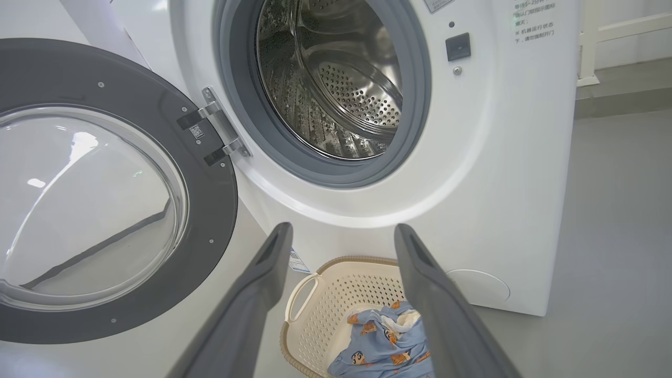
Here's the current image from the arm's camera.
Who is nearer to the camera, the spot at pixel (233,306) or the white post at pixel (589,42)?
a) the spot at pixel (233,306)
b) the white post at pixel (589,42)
a
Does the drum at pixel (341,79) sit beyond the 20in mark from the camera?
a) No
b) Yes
b
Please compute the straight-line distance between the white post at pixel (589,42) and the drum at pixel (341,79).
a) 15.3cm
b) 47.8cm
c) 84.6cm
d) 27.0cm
c
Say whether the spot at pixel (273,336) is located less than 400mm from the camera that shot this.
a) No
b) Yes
a
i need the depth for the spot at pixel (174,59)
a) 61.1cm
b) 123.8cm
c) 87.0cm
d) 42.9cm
d
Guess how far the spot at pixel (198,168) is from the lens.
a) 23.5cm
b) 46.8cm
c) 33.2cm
b
